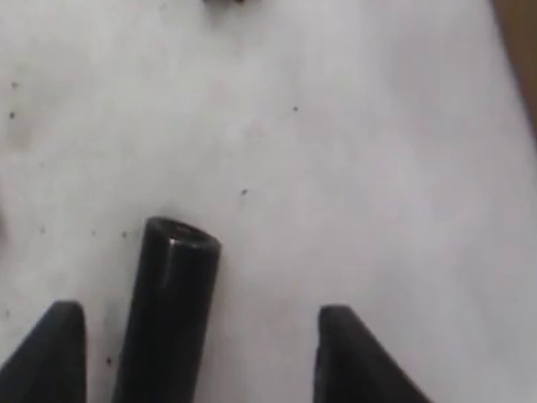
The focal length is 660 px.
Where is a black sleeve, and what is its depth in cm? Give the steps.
Position in the image: (168, 327)
Endpoints: (126, 323), (204, 338)
Apparent span = √((204 - 126)² + (338 - 323)²) = 79 px
Actual span ≈ 1.6 cm
Depth = focal length · actual span / apparent span = 660 · 1.6 / 79 = 13.4 cm
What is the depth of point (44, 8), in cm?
14.1
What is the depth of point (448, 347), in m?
0.155
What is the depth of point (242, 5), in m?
0.147
